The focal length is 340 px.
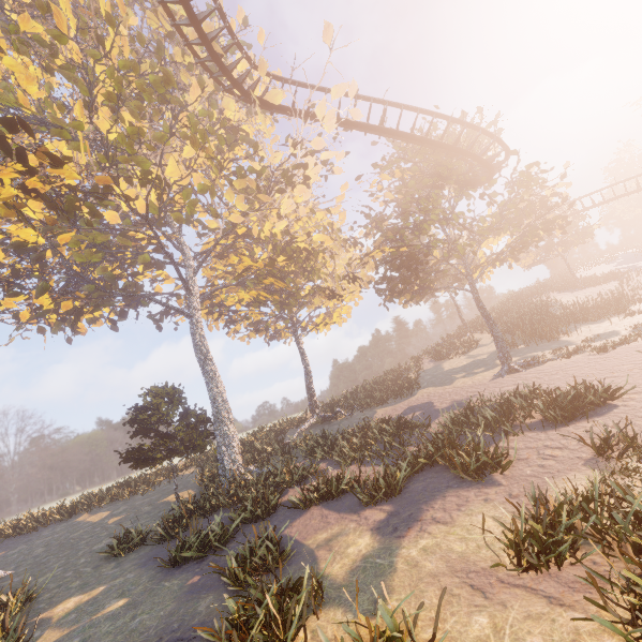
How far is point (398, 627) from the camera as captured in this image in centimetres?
555

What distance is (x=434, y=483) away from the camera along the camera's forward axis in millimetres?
11147

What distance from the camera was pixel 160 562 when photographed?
11718 millimetres

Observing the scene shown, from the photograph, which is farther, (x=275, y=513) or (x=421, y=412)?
(x=421, y=412)

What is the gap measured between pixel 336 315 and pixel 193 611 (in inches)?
1085

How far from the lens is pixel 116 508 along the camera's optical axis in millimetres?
21199

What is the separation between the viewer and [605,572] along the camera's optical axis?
5.85m

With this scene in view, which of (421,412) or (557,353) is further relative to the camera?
(557,353)

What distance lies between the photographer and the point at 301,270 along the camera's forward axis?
93.8 ft

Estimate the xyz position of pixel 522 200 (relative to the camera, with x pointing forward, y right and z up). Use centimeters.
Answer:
(2228, 1312, 780)

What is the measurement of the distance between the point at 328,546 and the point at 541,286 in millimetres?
48318

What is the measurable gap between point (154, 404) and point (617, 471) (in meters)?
19.2

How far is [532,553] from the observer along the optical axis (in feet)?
20.9

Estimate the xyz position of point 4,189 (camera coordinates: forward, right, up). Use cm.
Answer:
(1616, -1465, 610)

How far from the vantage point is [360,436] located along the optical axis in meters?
18.3

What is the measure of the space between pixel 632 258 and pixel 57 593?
66322 mm

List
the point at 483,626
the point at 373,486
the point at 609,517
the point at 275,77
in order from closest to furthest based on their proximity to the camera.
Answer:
the point at 483,626
the point at 609,517
the point at 373,486
the point at 275,77

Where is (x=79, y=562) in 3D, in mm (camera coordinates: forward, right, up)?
(14689, -10342, -10355)

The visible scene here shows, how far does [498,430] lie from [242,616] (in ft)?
37.8

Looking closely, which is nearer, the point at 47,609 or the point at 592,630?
the point at 592,630

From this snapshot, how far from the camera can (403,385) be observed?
98.4 ft

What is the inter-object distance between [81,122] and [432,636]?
64.2 feet

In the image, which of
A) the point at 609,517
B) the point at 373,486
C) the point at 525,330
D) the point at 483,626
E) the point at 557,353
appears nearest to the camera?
the point at 483,626
